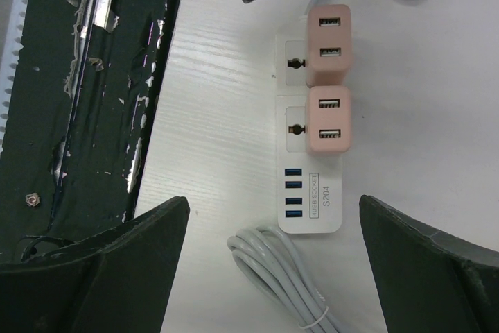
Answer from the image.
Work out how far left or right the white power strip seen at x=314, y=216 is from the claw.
From here, 3.1 centimeters to the right.
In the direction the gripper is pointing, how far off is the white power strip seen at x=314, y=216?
About 3.2 centimeters.
